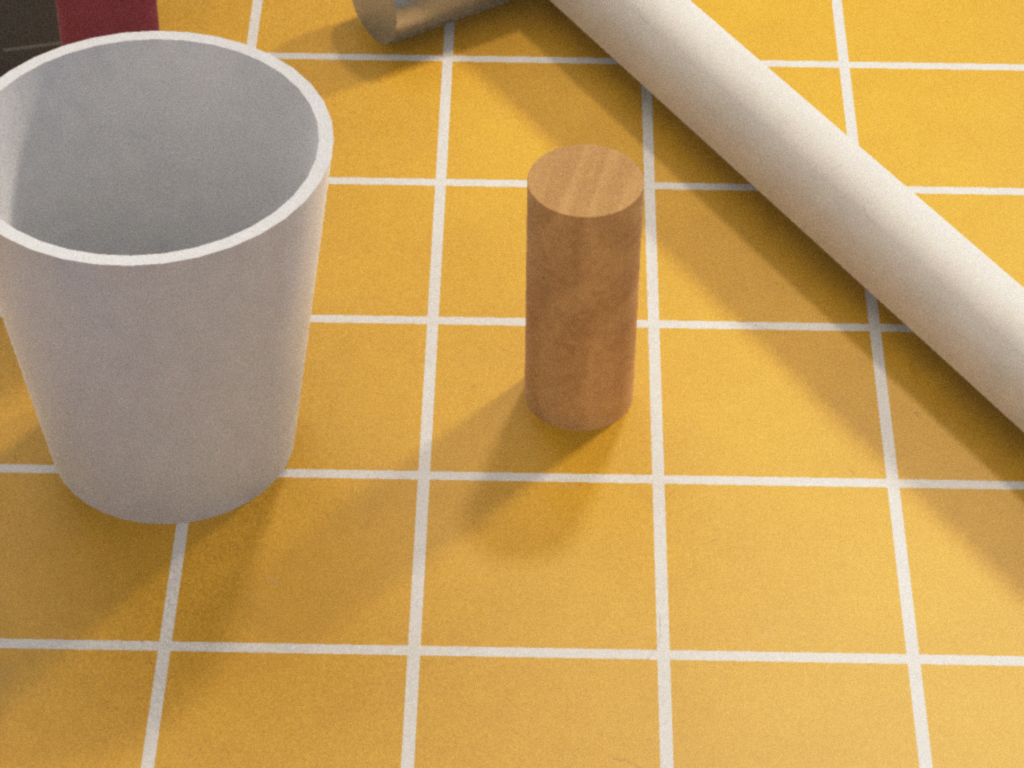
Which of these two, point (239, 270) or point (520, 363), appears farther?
point (520, 363)

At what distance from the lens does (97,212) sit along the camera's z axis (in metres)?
0.633

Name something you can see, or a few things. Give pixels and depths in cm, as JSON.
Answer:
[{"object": "cylinder", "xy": [582, 285], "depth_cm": 61.7}]

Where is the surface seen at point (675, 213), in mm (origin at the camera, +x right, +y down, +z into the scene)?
(41, -43, 705)

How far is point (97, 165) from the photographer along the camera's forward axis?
0.627m

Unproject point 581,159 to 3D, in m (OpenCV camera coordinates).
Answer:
(0.015, -0.049, 0.619)

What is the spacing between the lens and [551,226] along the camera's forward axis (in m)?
0.609

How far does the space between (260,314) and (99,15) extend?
0.102m

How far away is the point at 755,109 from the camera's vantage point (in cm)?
69.7

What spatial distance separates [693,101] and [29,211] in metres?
0.181

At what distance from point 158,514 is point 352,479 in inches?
1.76

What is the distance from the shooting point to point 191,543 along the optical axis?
620 millimetres

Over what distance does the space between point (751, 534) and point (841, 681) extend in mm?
46

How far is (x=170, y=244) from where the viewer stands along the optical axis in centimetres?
64.3

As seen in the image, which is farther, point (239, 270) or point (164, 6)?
point (164, 6)

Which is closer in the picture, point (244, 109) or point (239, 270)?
point (239, 270)

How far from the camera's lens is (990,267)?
0.652m

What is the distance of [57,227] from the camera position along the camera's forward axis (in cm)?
62.7
